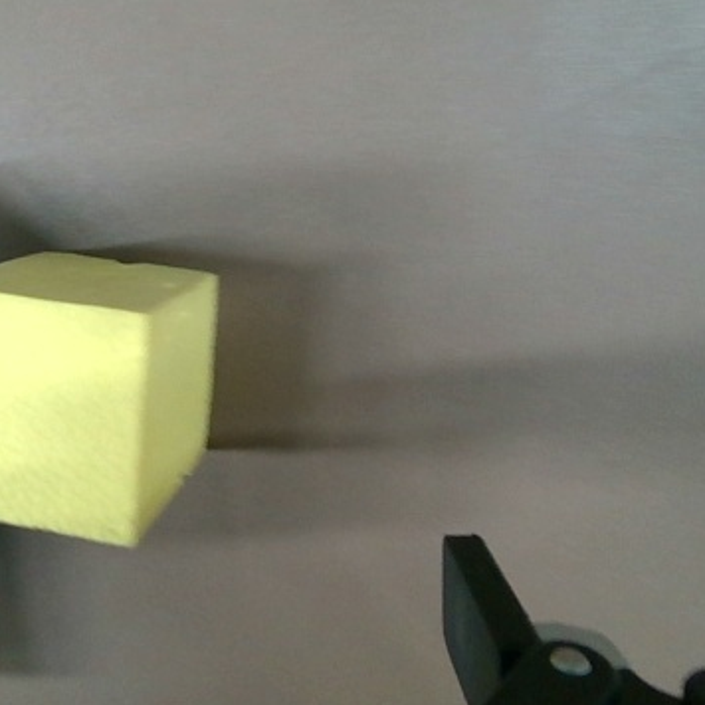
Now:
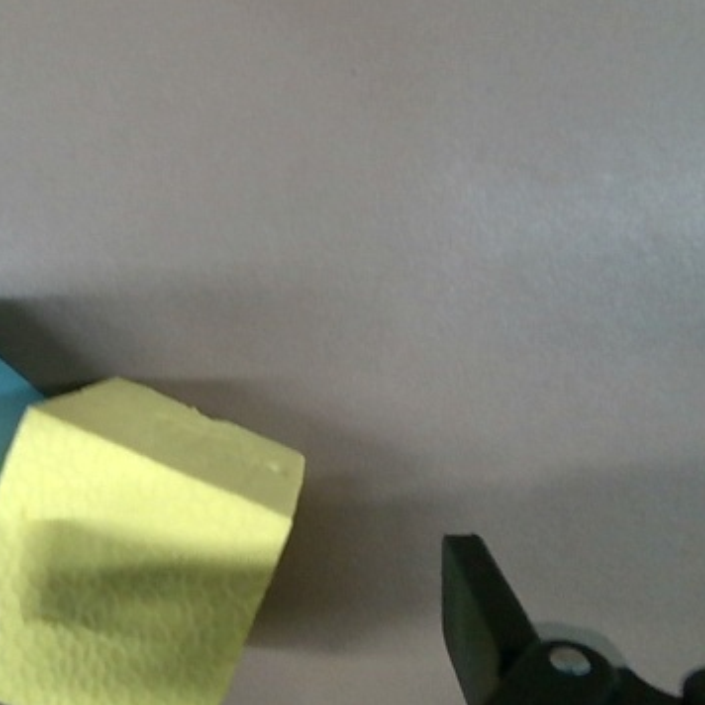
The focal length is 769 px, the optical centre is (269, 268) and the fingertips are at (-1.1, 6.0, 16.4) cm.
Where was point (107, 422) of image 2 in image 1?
[10, 281]
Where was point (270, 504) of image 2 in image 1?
[136, 308]
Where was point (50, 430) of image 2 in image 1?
out of view
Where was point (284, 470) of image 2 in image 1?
[180, 285]
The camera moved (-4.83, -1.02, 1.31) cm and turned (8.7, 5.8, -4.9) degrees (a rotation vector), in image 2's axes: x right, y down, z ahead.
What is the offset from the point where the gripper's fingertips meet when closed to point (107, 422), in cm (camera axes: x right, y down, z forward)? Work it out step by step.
Match in image 1: (10, 281)
Lens distortion: small
Corrected for the turn = (10, 281) rotated by (-8.7, -5.8, 4.9) degrees = (-89, 375)
Shift in x = -89 − 107 = -196 px
Pixels from centre = -89 − 269 = -358 px
Depth = (focal length × move right − pixels from centre × move ahead) / shift = (769 × (-4.83) − (-358) × 1.31) / (-196) = (-3714.27 − (-468.98)) / (-196) = -3245.29 / (-196) = 16.6 cm
Right of the camera = (x − centre x) × depth / focal length = (107 − 269) × 16.6 / 769 = -3.5 cm
Down from the camera = (y − centre y) × depth / focal length = (422 − 268) × 16.6 / 769 = 3.3 cm
From the fingertips = (right, down, depth) − fingertips = (-3.5, 3.3, 16.6) − (-1.1, 6.0, 16.4) = (-2.4, -2.7, 0.2) cm
Between the fingers? no
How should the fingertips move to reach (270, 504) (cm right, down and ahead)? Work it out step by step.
Match in image 1: (136, 308)
Lens distortion: small
Corrected for the turn = (136, 308) rotated by (-8.7, -5.8, 4.9) degrees = (43, 414)
Shift in x = 43 − 270 = -227 px
Pixels from centre = 43 − 269 = -226 px
Depth = (focal length × move right − pixels from centre × move ahead) / shift = (769 × (-4.83) − (-226) × 1.31) / (-227) = (-3714.27 − (-296.06)) / (-227) = -3418.21 / (-227) = 15.1 cm
Right of the camera = (x − centre x) × depth / focal length = (270 − 269) × 15.1 / 769 = 0.0 cm
Down from the camera = (y − centre y) × depth / focal length = (504 − 268) × 15.1 / 769 = 4.6 cm
From the fingertips = (right, down, depth) − fingertips = (0.0, 4.6, 15.1) − (-1.1, 6.0, 16.4) = (1.1, -1.4, -1.3) cm
Between the fingers? maybe
